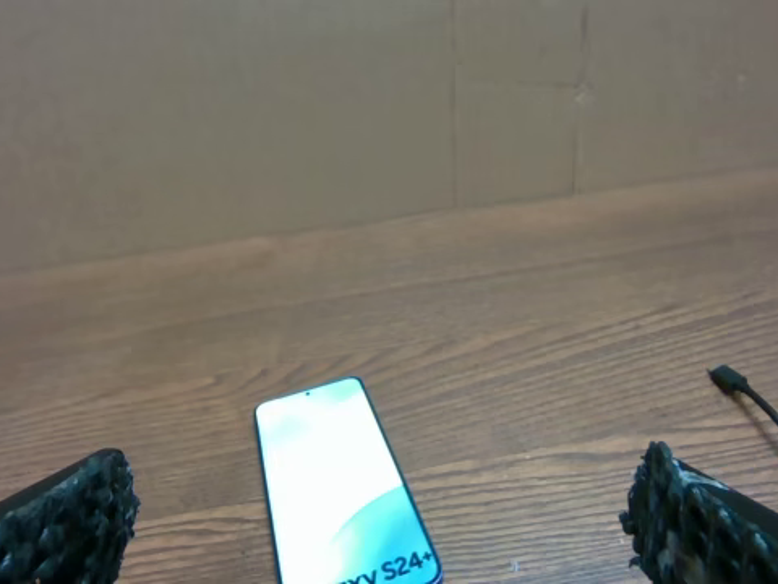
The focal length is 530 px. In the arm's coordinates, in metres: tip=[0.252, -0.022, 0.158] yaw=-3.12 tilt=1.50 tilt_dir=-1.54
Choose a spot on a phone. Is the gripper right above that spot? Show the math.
Phone: at (349, 532)
Going straight down, the gripper lands: below the image
Gap right in the image ≈ -0.033 m
Gap up in the image ≈ 0.102 m
Image right, in the arm's axes = (cos(yaw), sin(yaw)) = (cos(-3.12), sin(-3.12)) = (-1.000, -0.022)
Image up, in the arm's axes = (-sin(yaw), cos(yaw)) = (0.022, -1.000)
Move = gap right * image right + gap up * image up = -0.033 * (-1.000, -0.022) + 0.102 * (0.022, -1.000) = (0.035, -0.101) m
Target = tip + move = (0.252, -0.022) + (0.035, -0.101) = (0.287, -0.123) m
Distance to move = sqrt(0.035^2 + (-0.101)^2) = 0.107 m
Lined up (within 0.02 m)? 0.107 >= 0.02, so no
